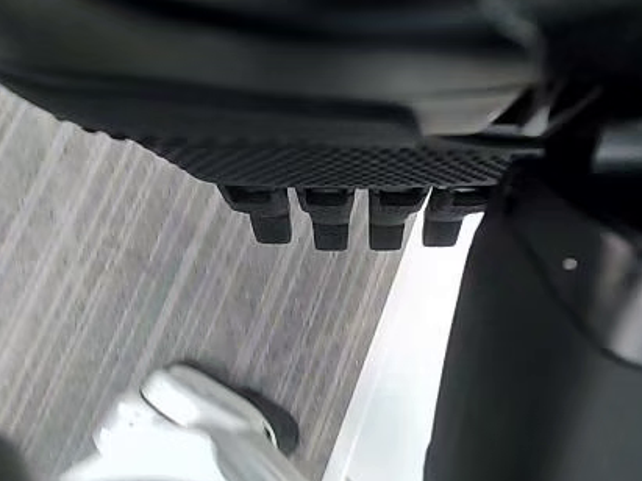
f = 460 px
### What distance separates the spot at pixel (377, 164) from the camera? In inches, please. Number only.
3.2

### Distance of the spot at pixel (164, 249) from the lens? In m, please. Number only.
0.636

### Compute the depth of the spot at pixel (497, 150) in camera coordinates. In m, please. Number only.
0.067

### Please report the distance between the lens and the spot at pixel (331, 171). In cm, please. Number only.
8.7

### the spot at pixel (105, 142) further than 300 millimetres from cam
Yes.

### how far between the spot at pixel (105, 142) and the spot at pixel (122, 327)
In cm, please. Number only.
24.1

